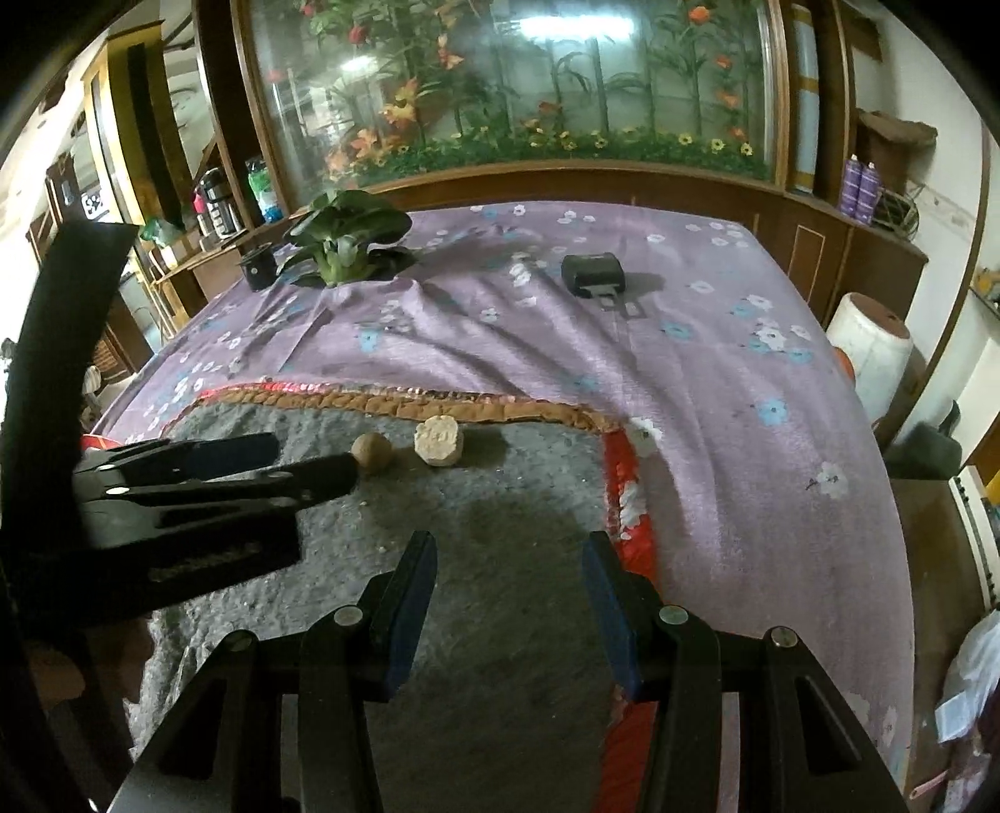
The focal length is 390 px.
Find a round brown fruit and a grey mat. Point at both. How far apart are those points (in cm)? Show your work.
Round brown fruit: at (371, 451), depth ≈ 18.9 cm
Grey mat: at (500, 500), depth ≈ 17.9 cm
Offset in the image plane ≈ 7.0 cm
Depth offset = 18.9 - 17.9 = 1.0 cm
Distance = √(offset in the image plane² + depth offset²) = √(7.0² + 1.0²) = 7.1 cm
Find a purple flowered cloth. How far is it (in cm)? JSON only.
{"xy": [718, 388], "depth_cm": 21.5}
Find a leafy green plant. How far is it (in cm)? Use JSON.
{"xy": [344, 241], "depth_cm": 33.0}
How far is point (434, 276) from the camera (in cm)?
36.9
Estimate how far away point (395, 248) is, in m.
0.422
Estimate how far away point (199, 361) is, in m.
0.363
